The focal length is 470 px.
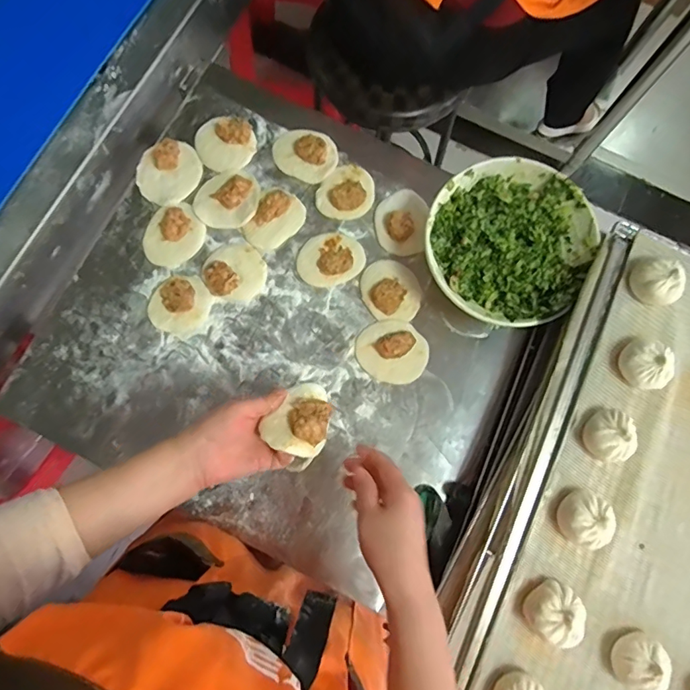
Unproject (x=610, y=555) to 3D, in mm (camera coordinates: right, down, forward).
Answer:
(295, 234, 522)

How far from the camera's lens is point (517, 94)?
136.9cm

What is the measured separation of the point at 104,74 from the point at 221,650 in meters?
0.742

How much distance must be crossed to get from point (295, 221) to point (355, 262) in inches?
4.18

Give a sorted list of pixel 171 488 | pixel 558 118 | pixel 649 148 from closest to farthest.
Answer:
1. pixel 171 488
2. pixel 558 118
3. pixel 649 148

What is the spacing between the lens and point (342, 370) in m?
0.661

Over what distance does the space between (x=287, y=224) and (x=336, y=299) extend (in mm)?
132

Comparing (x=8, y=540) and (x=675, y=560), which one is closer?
(x=8, y=540)

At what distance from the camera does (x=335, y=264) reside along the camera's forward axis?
663 millimetres

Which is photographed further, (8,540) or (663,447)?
(663,447)

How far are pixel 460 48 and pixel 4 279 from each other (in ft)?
2.569

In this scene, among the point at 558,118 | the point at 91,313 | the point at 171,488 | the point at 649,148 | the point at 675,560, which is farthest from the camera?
the point at 649,148

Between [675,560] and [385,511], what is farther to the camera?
[675,560]

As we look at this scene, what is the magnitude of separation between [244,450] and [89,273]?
1.245 ft

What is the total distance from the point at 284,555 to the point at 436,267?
427 millimetres

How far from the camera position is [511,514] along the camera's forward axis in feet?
1.763

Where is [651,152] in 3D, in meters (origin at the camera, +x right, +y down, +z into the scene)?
(1.039, -0.653, 1.596)

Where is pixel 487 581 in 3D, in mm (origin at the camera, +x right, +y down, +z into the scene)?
(158, 262, 522)

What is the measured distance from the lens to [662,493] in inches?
21.33

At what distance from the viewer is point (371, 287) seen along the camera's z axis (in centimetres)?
67.7

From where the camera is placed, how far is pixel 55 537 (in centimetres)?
38.2

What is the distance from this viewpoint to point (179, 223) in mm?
666

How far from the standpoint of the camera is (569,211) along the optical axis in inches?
24.81
